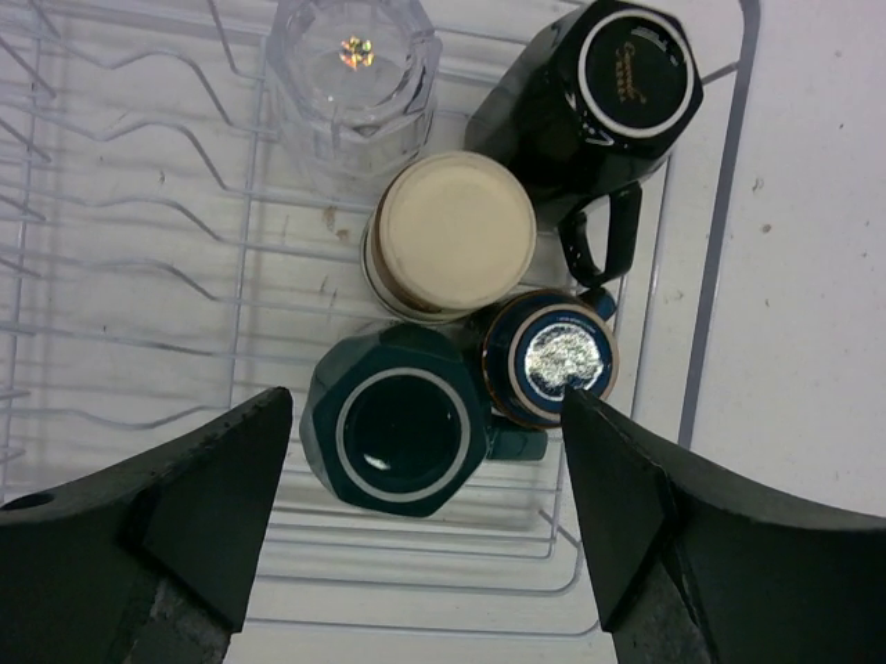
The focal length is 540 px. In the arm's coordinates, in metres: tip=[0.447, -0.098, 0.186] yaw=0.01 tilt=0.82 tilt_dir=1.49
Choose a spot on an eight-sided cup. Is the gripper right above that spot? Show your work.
Eight-sided cup: at (399, 436)
Where the gripper would land: (414, 403)
Offset right in the image ≈ -0.005 m
Offset up in the image ≈ -0.011 m
Image right, in the arm's axes = (cos(yaw), sin(yaw)) = (cos(0.01), sin(0.01)) = (1.000, 0.010)
Image up, in the arm's axes = (-sin(yaw), cos(yaw)) = (-0.010, 1.000)
Move = offset right · image right + offset up · image up = -0.005 · (1.000, 0.010) + (-0.011) · (-0.010, 1.000) = (-0.005, -0.011) m
New position = tip + move = (0.447, -0.098) + (-0.005, -0.011) = (0.442, -0.109) m
Distance to move = √((-0.005)² + (-0.011)²) = 0.012 m
Lined up (within 0.02 m)? 0.012 < 0.02, so yes
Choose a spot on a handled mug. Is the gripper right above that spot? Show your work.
Handled mug: at (609, 83)
Where the gripper would land: (414, 403)
Offset right in the image ≈ 0.072 m
Offset up in the image ≈ 0.117 m
Image right, in the arm's axes = (cos(yaw), sin(yaw)) = (cos(0.01), sin(0.01)) = (1.000, 0.010)
Image up, in the arm's axes = (-sin(yaw), cos(yaw)) = (-0.010, 1.000)
Move = offset right · image right + offset up · image up = 0.072 · (1.000, 0.010) + 0.117 · (-0.010, 1.000) = (0.071, 0.118) m
New position = tip + move = (0.447, -0.098) + (0.071, 0.118) = (0.518, 0.020) m
Distance to move = √(0.071² + 0.118²) = 0.138 m
Lined up (within 0.02 m)? 0.138 ≥ 0.02, so no
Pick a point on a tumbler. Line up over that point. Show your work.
Tumbler: at (355, 83)
Where the gripper would land: (414, 403)
Offset right in the image ≈ -0.022 m
Offset up in the image ≈ 0.119 m
Image right, in the arm's axes = (cos(yaw), sin(yaw)) = (cos(0.01), sin(0.01)) = (1.000, 0.010)
Image up, in the arm's axes = (-sin(yaw), cos(yaw)) = (-0.010, 1.000)
Move = offset right · image right + offset up · image up = -0.022 · (1.000, 0.010) + 0.119 · (-0.010, 1.000) = (-0.023, 0.119) m
New position = tip + move = (0.447, -0.098) + (-0.023, 0.119) = (0.424, 0.021) m
Distance to move = √((-0.023)² + 0.119²) = 0.121 m
Lined up before moving (within 0.02 m)? 0.121 ≥ 0.02, so no
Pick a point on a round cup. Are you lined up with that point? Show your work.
Round cup: at (453, 233)
Where the gripper would land: (414, 403)
Offset right in the image ≈ 0.017 m
Offset up in the image ≈ 0.064 m
Image right, in the arm's axes = (cos(yaw), sin(yaw)) = (cos(0.01), sin(0.01)) = (1.000, 0.010)
Image up, in the arm's axes = (-sin(yaw), cos(yaw)) = (-0.010, 1.000)
Move = offset right · image right + offset up · image up = 0.017 · (1.000, 0.010) + 0.064 · (-0.010, 1.000) = (0.016, 0.064) m
New position = tip + move = (0.447, -0.098) + (0.016, 0.064) = (0.463, -0.034) m
Distance to move = √(0.016² + 0.064²) = 0.066 m
Lined up (within 0.02 m)? 0.066 ≥ 0.02, so no
